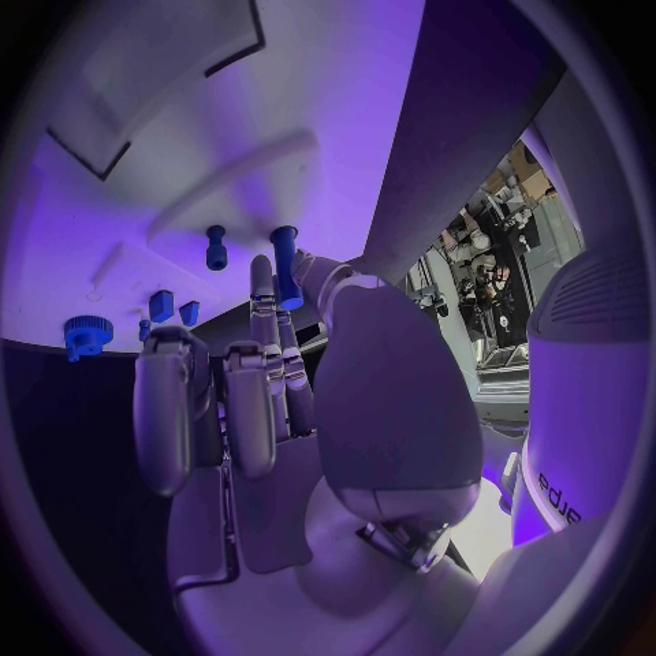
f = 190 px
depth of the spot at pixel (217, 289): 16.1 centimetres.
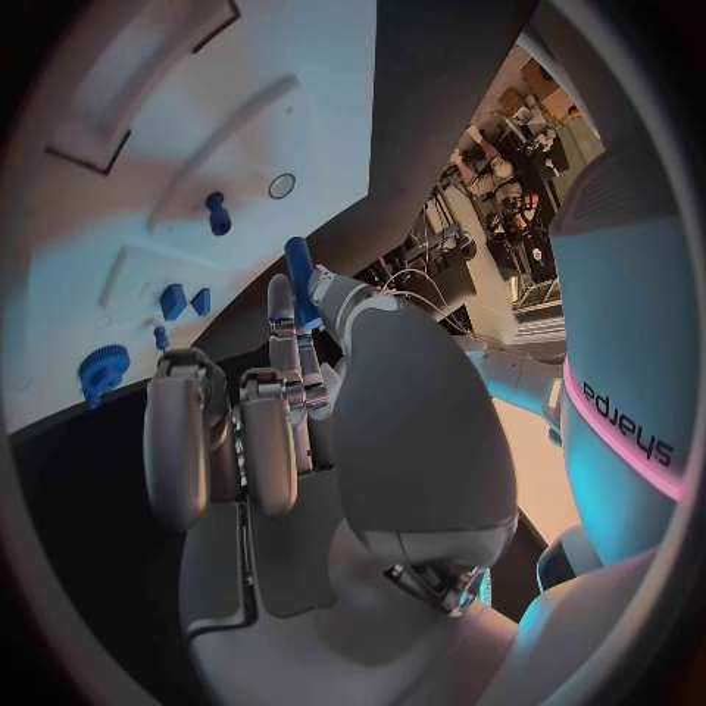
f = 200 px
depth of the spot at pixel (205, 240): 11.3 centimetres.
